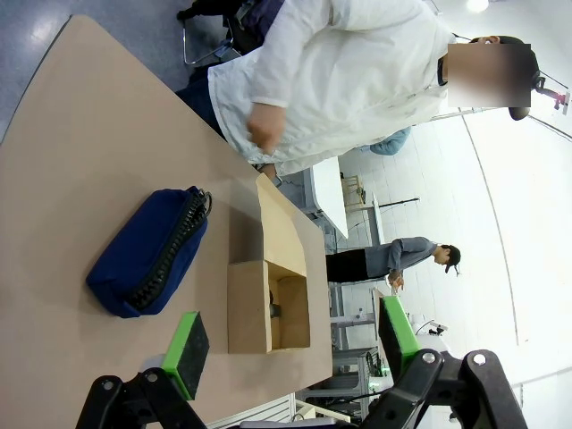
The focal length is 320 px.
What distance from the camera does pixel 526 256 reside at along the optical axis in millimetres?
3535

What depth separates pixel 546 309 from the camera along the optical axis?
10.480 feet

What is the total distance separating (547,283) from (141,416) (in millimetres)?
4842

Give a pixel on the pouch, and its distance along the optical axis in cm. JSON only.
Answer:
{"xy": [147, 256], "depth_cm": 35.5}

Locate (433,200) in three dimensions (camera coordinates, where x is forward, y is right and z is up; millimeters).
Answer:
(4330, 2110, 266)

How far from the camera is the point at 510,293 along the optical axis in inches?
138.12

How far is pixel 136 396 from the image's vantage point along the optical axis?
0.092 m

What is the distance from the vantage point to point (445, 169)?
437.9 centimetres

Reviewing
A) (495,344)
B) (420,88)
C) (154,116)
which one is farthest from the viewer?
(495,344)

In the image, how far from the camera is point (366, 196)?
14.667 ft

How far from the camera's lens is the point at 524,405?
2.892 metres

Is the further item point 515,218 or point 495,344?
point 515,218

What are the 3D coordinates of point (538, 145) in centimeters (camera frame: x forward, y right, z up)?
(379.5, 383.6, 112.8)

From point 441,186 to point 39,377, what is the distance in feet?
15.892

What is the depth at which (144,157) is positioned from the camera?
0.472 m

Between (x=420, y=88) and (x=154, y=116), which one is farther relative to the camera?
(x=420, y=88)

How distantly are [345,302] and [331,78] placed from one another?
3838 millimetres

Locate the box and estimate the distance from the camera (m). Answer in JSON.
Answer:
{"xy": [248, 308], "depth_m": 0.604}

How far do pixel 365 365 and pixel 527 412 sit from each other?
285.1 cm
